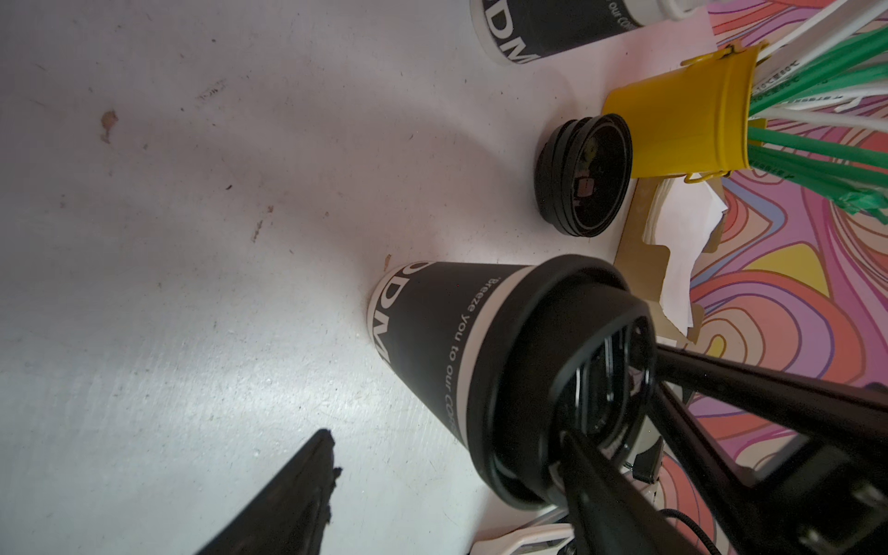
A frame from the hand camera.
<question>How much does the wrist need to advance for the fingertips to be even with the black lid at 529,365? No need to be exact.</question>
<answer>1 cm</answer>
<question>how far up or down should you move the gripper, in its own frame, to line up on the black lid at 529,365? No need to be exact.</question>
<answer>up 2 cm</answer>
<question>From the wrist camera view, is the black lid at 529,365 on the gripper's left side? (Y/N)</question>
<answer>N</answer>
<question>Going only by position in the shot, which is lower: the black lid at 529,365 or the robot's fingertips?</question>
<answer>the robot's fingertips</answer>
